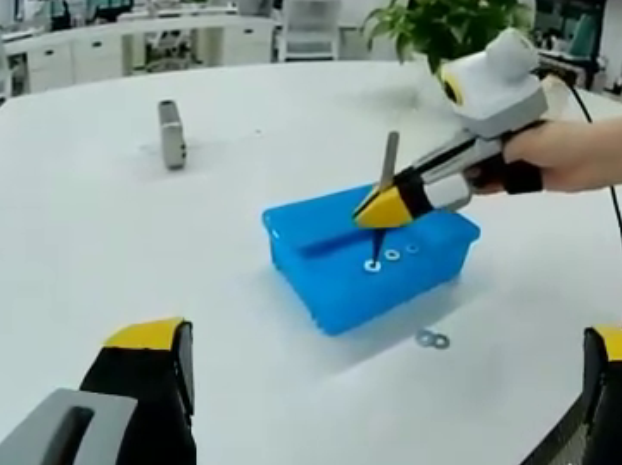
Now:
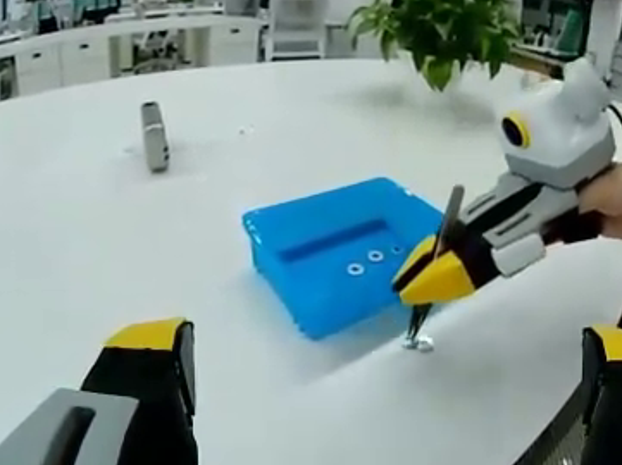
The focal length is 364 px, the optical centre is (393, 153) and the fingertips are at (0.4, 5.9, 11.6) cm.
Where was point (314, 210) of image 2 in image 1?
[332, 209]
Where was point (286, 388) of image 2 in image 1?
[302, 384]
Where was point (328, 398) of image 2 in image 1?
[343, 395]
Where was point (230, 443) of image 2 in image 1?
[242, 439]
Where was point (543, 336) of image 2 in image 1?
[551, 334]
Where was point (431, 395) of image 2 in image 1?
[442, 392]
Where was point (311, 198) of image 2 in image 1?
[329, 197]
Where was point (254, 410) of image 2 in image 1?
[270, 405]
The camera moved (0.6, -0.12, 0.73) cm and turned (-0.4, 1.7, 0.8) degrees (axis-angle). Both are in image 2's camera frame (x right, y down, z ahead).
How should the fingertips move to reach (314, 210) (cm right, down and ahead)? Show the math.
Same point in image 1: (332, 209)
Lens distortion: small
With the camera's turn undone = (332, 209) rotated by (0.4, -1.7, -0.8) degrees = (322, 208)
Parallax in x = 322 − 314 = 8 px, too small to triangulate
Depth by eye ≈ 34.0 cm
Right of the camera ≈ -7.6 cm
Down from the camera ≈ 5.5 cm
Offset = (right, down, depth) − fingertips = (-7.6, 5.5, 34.0) − (0.4, 5.9, 11.6) = (-8.0, -0.4, 22.4) cm
Between the fingers? no
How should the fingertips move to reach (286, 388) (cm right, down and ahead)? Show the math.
Same point in image 1: (302, 384)
Lens distortion: too large to triangulate
Depth by eye ≈ 20.3 cm
Right of the camera ≈ -7.3 cm
Down from the camera ≈ 16.0 cm
Offset = (right, down, depth) − fingertips = (-7.3, 16.0, 20.3) − (0.4, 5.9, 11.6) = (-7.7, 10.1, 8.7) cm
Between the fingers? no
